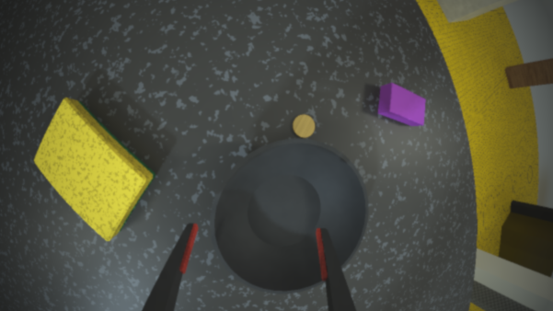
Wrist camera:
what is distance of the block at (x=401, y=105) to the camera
~18.7 cm.
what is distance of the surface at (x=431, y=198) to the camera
~22.7 cm.
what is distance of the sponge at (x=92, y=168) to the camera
~12.7 cm.
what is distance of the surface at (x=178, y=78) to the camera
~16.2 cm.
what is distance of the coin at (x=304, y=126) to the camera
~18.4 cm.
